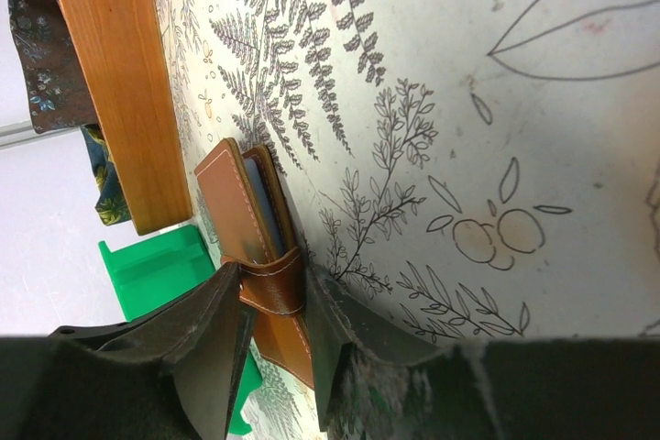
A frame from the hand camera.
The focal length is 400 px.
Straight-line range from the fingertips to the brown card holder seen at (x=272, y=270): 0.003m.
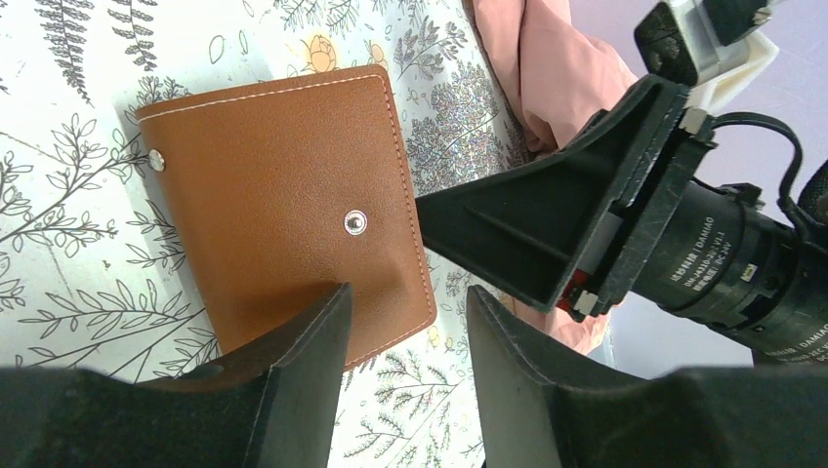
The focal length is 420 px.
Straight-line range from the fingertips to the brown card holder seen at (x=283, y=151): 0.063m.
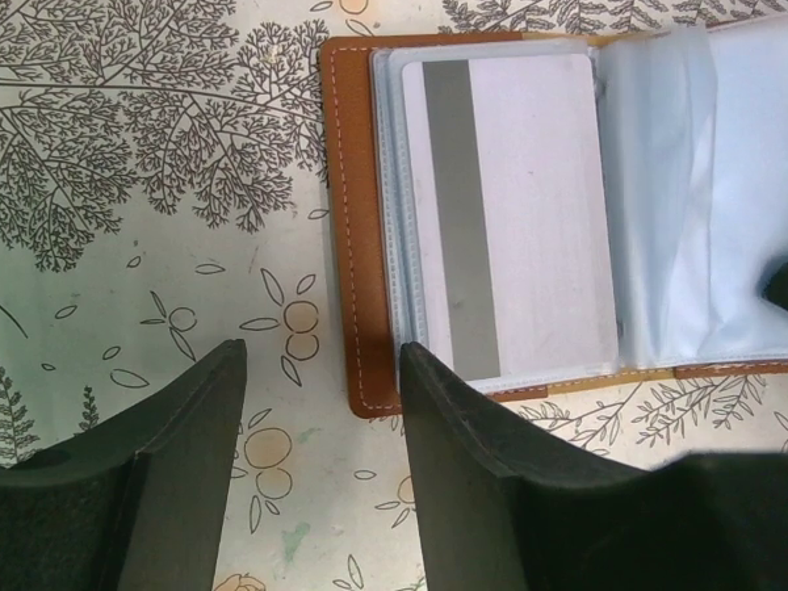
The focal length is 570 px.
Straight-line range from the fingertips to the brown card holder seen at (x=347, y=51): 0.082m.
